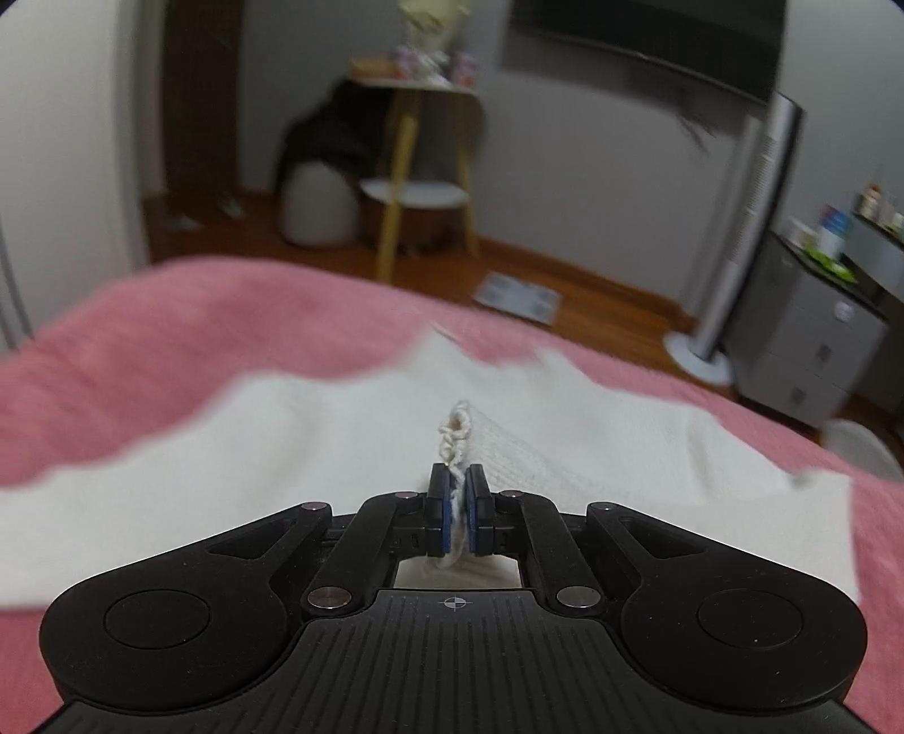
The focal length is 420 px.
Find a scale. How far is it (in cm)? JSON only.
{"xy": [517, 297], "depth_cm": 147.8}
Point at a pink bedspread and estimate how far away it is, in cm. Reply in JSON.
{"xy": [142, 350], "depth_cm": 29.2}
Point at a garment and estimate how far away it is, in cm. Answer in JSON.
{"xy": [339, 441], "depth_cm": 25.5}
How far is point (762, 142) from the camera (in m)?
0.903
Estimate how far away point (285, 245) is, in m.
1.636
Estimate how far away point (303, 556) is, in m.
0.076
